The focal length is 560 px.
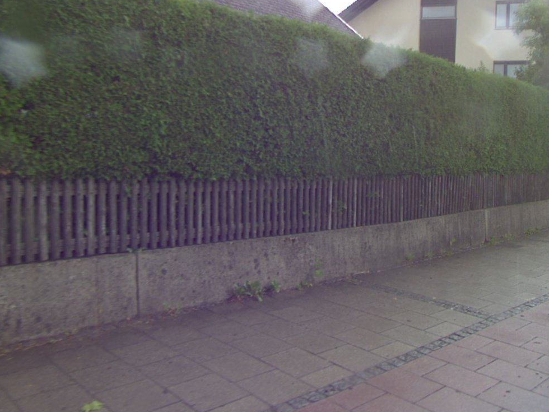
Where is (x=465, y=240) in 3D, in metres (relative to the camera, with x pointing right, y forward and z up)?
(2.79, 8.20, -0.47)

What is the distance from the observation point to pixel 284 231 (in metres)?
5.59

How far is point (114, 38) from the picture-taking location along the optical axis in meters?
4.10

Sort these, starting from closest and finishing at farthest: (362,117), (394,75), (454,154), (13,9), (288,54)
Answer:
(13,9) < (288,54) < (362,117) < (394,75) < (454,154)

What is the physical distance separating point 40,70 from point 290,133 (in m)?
2.44

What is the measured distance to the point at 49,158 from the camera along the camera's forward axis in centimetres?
390

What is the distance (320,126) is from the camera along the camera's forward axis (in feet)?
18.7

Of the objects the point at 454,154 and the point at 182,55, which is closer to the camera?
the point at 182,55

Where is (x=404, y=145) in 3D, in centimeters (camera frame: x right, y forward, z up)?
(160, 682, 72)

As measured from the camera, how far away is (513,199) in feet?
31.6

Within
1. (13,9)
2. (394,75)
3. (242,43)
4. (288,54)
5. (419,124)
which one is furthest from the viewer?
(419,124)

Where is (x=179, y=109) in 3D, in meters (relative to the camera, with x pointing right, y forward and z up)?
(-0.78, 4.51, 0.76)

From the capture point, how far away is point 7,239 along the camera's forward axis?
391 cm

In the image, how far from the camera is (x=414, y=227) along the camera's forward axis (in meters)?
7.18

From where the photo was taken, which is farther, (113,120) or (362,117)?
(362,117)

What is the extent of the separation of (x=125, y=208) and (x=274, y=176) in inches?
62.8

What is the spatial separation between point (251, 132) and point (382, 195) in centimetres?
229

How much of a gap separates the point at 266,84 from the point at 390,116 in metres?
2.08

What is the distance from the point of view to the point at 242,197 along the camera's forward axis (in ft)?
17.1

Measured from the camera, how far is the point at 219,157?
488 cm

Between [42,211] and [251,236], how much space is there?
1.95 meters

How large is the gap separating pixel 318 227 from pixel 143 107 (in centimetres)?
239

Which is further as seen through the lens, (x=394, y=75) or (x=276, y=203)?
(x=394, y=75)
